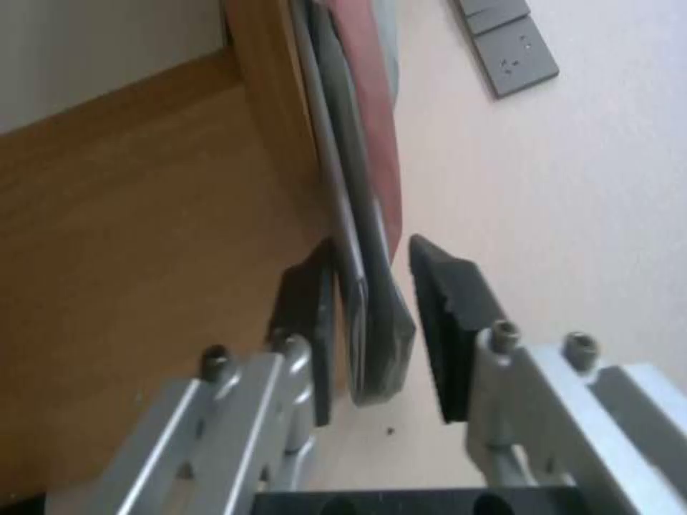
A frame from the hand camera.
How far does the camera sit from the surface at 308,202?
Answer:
Approx. 12.3 centimetres.
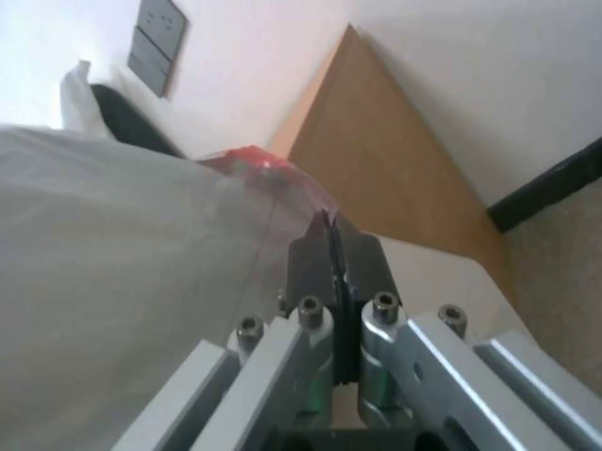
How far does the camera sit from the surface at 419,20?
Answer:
Approx. 48.6 centimetres.
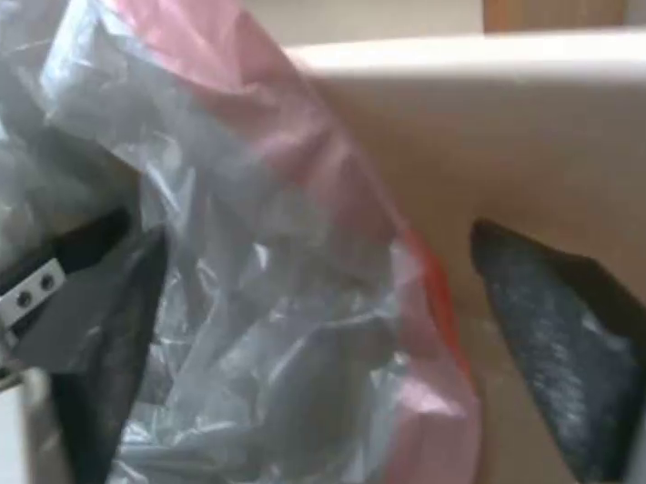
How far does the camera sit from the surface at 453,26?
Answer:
Approx. 26.9 centimetres.
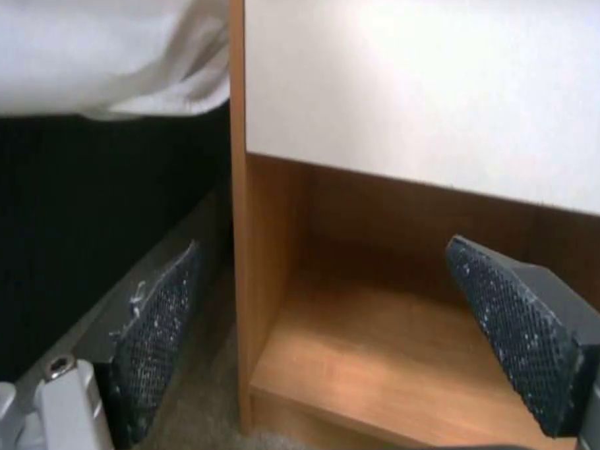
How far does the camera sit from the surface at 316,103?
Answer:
Approx. 25.2 centimetres.
